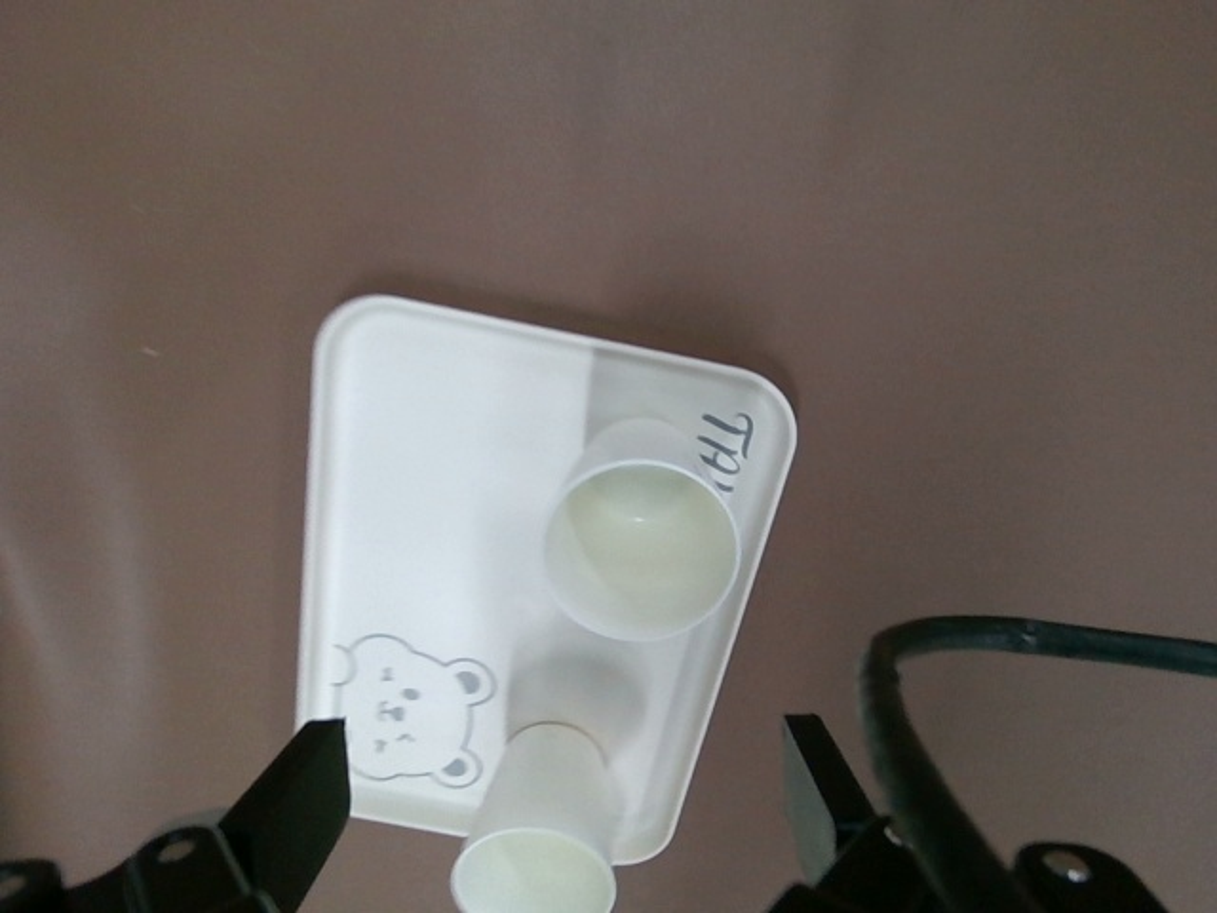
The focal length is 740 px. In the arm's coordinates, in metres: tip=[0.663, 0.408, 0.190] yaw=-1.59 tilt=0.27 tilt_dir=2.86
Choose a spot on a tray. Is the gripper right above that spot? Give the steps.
Tray: at (453, 417)
Where the gripper would land: (611, 442)
Error right in the image ≈ -0.074 m
Error up in the image ≈ 0.009 m
Image right, in the arm's axes = (cos(yaw), sin(yaw)) = (cos(-1.59), sin(-1.59)) = (-0.019, -1.000)
Image up, in the arm's axes = (-sin(yaw), cos(yaw)) = (1.000, -0.019)
Move = error right × image right + error up × image up = -0.074 × (-0.019, -1.000) + 0.009 × (1.000, -0.019) = (0.010, 0.074) m
Target = tip + move = (0.663, 0.408) + (0.010, 0.074) = (0.673, 0.482) m
Length of the move = √(0.010² + 0.074²) = 0.075 m
Lined up (within 0.02 m)? 0.075 ≥ 0.02, so no
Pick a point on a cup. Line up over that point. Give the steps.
Cup: at (639, 533)
Where the gripper would land: (611, 442)
Error right in the image ≈ 0.013 m
Error up in the image ≈ -0.049 m
Image right, in the arm's axes = (cos(yaw), sin(yaw)) = (cos(-1.59), sin(-1.59)) = (-0.019, -1.000)
Image up, in the arm's axes = (-sin(yaw), cos(yaw)) = (1.000, -0.019)
Move = error right × image right + error up × image up = 0.013 × (-0.019, -1.000) + (-0.049) × (1.000, -0.019) = (-0.049, -0.012) m
Target = tip + move = (0.663, 0.408) + (-0.049, -0.012) = (0.614, 0.396) m
Length of the move = √((-0.049)² + (-0.012)²) = 0.050 m
Lined up already (within 0.02 m)? 0.050 ≥ 0.02, so no
